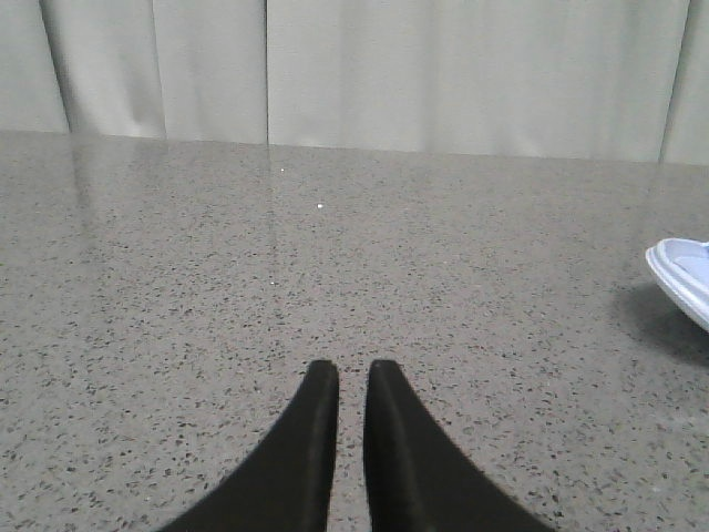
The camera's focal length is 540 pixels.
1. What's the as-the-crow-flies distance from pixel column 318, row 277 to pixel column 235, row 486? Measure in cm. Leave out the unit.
27.2
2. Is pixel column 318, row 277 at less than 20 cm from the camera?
No
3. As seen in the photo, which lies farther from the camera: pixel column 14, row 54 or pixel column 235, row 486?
pixel column 14, row 54
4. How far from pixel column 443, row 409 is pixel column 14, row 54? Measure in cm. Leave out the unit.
62.2
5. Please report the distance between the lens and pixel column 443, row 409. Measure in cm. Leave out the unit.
23.4
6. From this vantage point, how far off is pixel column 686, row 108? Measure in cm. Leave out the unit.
58.2
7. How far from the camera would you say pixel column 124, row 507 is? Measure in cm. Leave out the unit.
18.6
